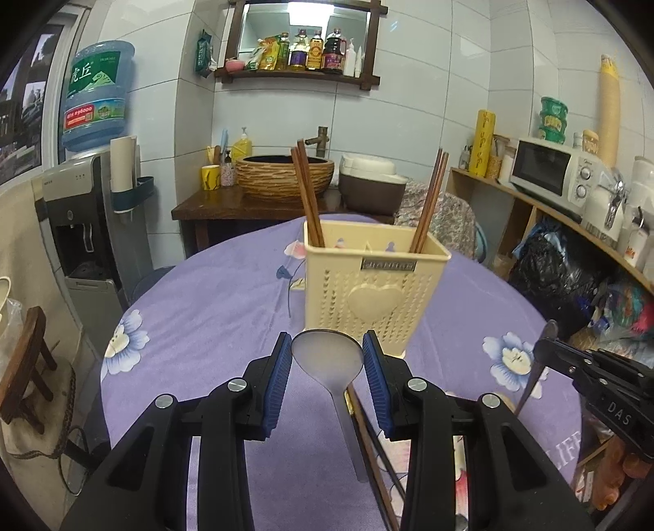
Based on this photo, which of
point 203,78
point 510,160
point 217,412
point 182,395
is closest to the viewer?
point 217,412

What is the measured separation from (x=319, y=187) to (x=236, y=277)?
556 mm

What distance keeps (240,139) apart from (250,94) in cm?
23.9

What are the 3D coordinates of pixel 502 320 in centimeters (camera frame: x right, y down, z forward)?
(32.9, 8.7, 38.4)

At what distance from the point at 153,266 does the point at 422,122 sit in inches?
57.84

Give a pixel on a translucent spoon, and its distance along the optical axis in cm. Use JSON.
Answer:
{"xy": [328, 359], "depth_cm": 11.5}

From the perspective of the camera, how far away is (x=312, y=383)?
26.4 cm

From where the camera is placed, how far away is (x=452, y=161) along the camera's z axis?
1192 millimetres

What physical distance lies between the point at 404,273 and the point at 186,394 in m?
0.26

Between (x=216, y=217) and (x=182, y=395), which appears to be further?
(x=216, y=217)

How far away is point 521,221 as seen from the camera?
940 mm

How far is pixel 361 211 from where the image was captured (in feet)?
2.70

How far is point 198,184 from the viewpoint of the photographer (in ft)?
3.11

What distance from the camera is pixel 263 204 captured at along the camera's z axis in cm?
81.6

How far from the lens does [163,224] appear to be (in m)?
0.81

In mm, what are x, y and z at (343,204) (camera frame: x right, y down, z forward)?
(58, -248, 876)

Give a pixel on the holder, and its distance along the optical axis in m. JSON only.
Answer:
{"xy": [372, 282], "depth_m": 0.229}

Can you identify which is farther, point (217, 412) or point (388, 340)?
point (388, 340)

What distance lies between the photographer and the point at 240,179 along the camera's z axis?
2.701 feet
